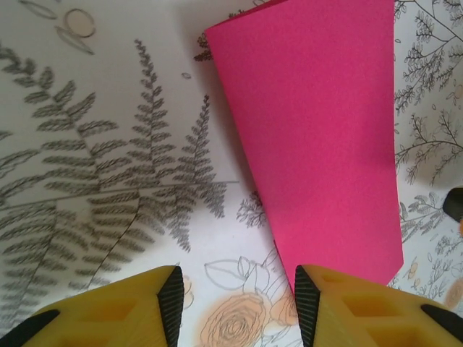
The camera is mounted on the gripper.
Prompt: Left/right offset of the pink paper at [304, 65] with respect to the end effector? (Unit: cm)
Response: 2.6cm to the right

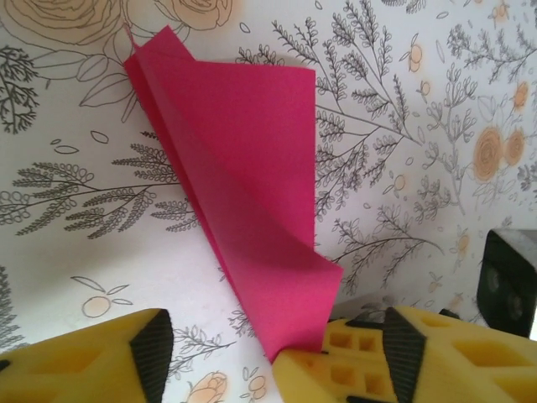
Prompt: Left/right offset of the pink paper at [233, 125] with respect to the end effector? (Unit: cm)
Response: 1.6cm to the left

